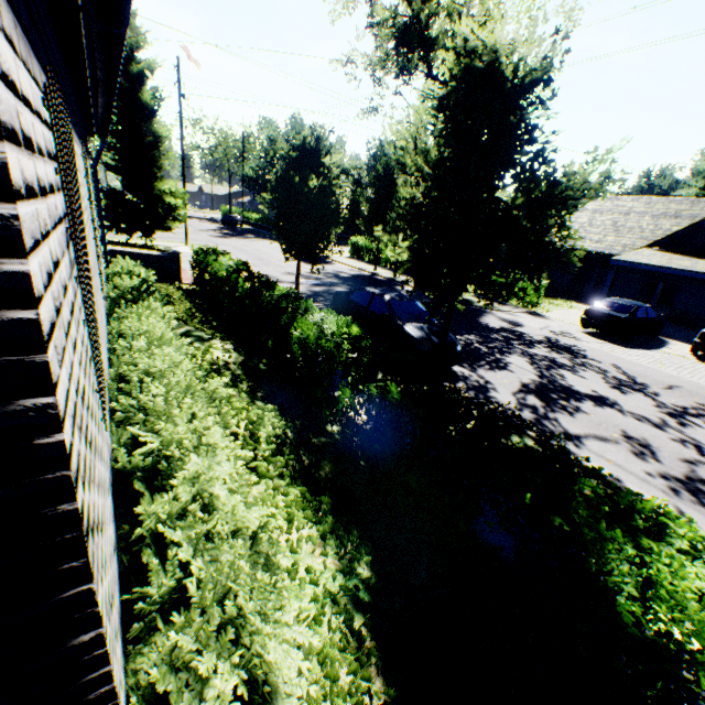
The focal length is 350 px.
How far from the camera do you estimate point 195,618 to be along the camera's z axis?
74.1 inches

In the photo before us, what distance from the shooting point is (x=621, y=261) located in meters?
20.5

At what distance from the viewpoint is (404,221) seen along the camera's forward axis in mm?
6879

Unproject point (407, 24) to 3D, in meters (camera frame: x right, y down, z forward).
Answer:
(3.64, -21.86, 23.52)

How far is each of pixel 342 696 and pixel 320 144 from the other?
14380 millimetres

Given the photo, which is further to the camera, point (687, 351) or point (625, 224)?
point (625, 224)

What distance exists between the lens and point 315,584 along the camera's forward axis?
307 cm

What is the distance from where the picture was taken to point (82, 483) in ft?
3.83

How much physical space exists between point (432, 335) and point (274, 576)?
25.6ft

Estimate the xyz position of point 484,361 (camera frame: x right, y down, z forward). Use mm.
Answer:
(4146, 295, 11102)

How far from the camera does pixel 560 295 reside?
2684 centimetres

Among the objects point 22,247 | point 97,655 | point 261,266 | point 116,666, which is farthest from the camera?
point 261,266

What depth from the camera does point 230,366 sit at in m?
7.09

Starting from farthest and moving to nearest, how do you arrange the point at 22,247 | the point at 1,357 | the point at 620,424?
the point at 620,424 > the point at 1,357 > the point at 22,247

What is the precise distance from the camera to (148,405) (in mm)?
3035

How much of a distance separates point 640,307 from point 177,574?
1970 cm

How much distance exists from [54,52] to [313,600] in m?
4.21

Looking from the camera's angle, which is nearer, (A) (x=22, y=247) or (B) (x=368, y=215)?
(A) (x=22, y=247)

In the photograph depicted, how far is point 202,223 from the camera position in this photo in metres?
51.2

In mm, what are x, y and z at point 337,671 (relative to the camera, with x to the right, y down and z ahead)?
(-103, 2216, 2449)

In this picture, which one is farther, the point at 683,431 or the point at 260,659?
the point at 683,431

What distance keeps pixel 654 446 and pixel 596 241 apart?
2380cm

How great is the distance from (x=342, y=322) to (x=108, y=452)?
4999mm
